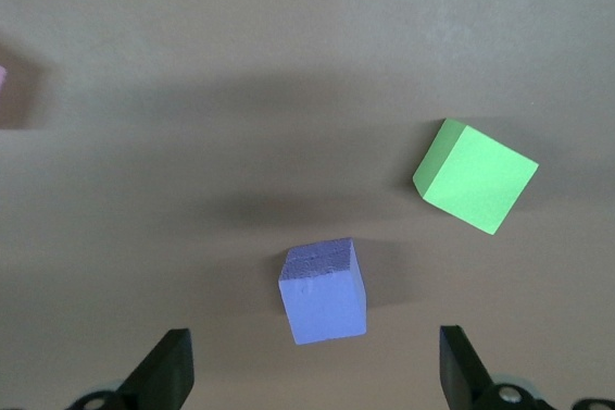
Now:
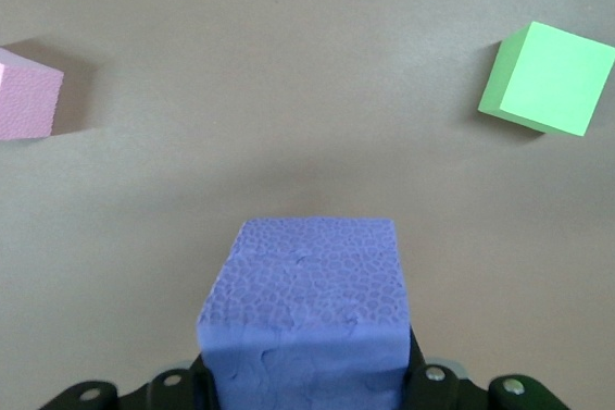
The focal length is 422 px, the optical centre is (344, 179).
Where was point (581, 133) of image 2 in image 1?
[492, 232]
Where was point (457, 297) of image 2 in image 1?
[368, 335]
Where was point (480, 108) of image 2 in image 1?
[413, 179]
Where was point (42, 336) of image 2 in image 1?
out of view
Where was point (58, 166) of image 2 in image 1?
out of view
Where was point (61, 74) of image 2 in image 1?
[4, 71]
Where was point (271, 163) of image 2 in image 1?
[210, 193]
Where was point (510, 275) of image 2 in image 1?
[417, 324]
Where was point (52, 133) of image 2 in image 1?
out of view
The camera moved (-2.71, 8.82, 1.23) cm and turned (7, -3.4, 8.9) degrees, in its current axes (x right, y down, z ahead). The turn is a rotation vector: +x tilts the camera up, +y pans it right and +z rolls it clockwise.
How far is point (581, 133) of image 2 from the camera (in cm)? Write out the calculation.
Match in image 1: (492, 232)
Lens distortion: small
With the camera's turn undone = (492, 232) rotated by (-7, 3.4, -8.9) degrees = (535, 260)
Parallax in y = 260 − 133 = 127 px
Pixels from centre = 260 − 179 = 81 px
Depth = (focal length × move down − pixels from centre × move ahead) / parallax = (422 × 8.82 − 81 × 1.23) / 127 = (3722.04 − 99.63) / 127 = 3622.41 / 127 = 28.5 cm
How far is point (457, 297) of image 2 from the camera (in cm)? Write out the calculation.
Match in image 1: (368, 335)
Lens distortion: small
With the camera's turn undone = (368, 335) rotated by (-7, 3.4, -8.9) degrees = (425, 390)
Parallax in y = 390 − 297 = 93 px
Pixels from centre = 390 − 179 = 211 px
Depth = (focal length × move down − pixels from centre × move ahead) / parallax = (422 × 8.82 − 211 × 1.23) / 93 = (3722.04 − 259.53) / 93 = 3462.51 / 93 = 37.2 cm
